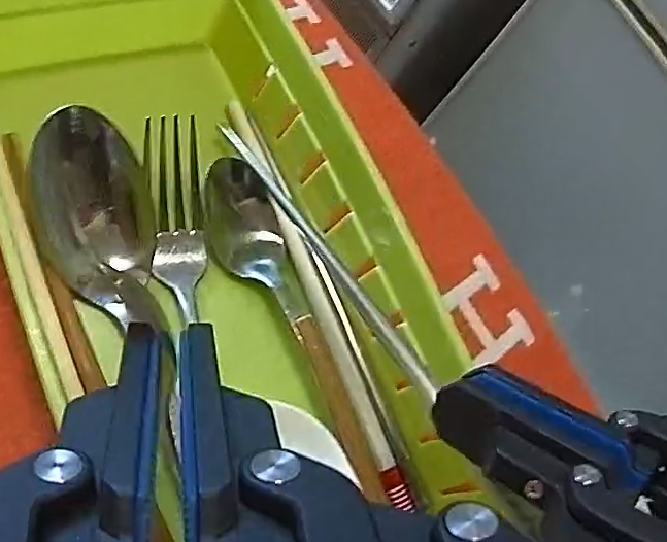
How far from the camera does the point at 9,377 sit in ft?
0.57

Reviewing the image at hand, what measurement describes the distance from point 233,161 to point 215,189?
0.56 inches

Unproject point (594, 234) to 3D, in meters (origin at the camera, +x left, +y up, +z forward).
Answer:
(-0.268, 0.028, 0.609)

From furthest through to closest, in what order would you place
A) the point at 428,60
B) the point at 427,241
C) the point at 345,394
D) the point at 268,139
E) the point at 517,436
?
the point at 428,60, the point at 427,241, the point at 268,139, the point at 345,394, the point at 517,436

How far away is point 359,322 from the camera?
0.727 ft

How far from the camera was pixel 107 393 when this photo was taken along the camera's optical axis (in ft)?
0.32

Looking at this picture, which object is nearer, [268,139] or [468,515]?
[468,515]

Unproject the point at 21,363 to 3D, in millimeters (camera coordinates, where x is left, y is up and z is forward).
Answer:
(93, -31, 176)

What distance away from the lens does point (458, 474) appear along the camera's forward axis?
199mm

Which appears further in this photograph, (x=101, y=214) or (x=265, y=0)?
(x=265, y=0)

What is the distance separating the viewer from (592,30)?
530 mm

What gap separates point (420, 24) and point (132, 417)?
658mm

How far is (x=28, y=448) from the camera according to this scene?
167 millimetres

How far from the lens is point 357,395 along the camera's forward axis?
0.21 meters

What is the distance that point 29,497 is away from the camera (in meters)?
0.07

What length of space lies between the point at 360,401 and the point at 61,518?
14.3cm

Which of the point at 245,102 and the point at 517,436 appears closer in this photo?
the point at 517,436

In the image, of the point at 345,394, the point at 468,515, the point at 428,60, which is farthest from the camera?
the point at 428,60

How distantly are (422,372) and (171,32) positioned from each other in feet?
0.53

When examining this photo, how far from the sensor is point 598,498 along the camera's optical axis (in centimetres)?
12.5

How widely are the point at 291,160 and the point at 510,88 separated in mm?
468

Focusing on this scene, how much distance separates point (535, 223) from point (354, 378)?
19.96 inches

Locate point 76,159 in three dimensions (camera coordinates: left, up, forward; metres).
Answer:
(0.077, 0.033, 0.178)
